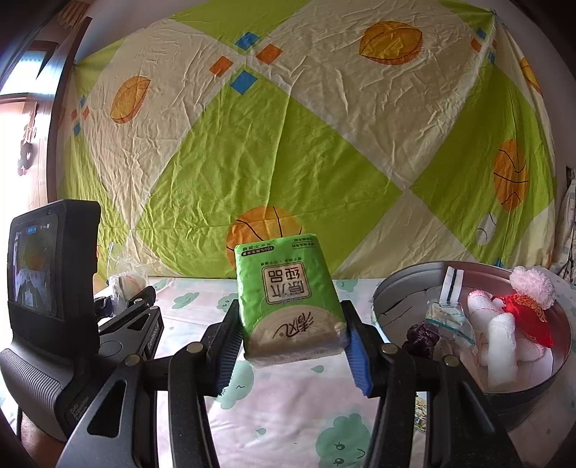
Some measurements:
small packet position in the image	[450, 316]
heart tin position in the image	not in the image
